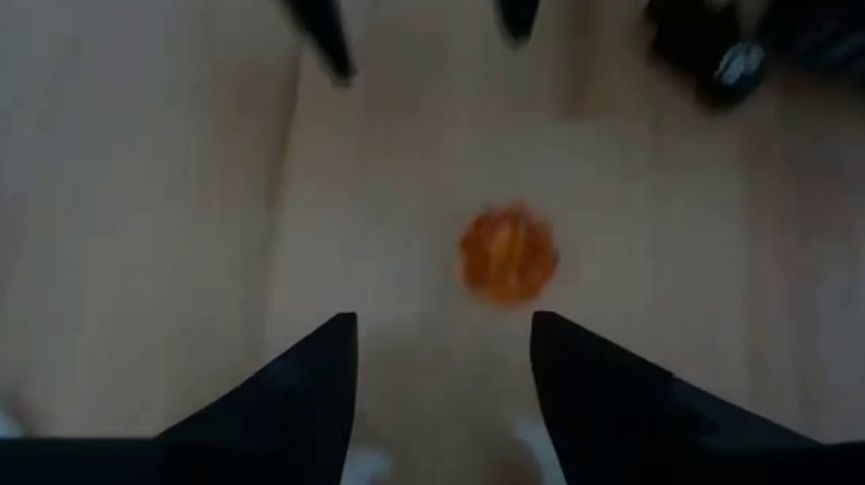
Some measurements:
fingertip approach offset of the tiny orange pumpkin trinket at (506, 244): 21 mm
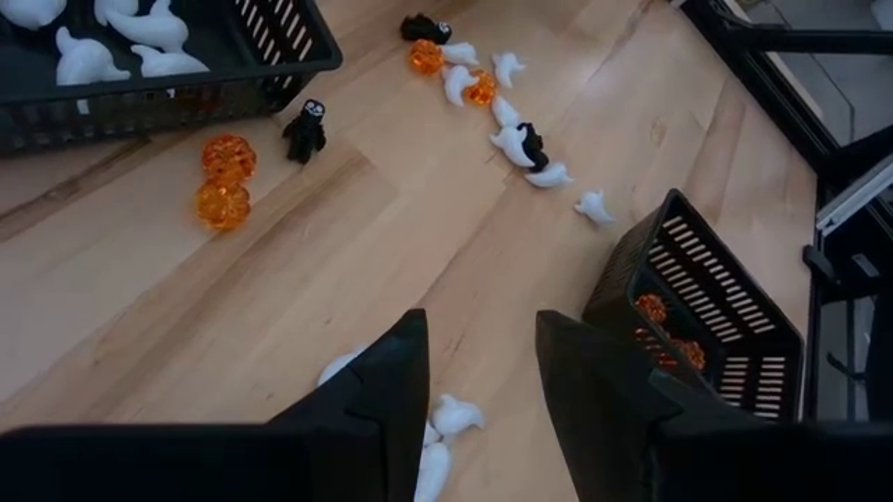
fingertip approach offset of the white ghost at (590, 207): 225 mm
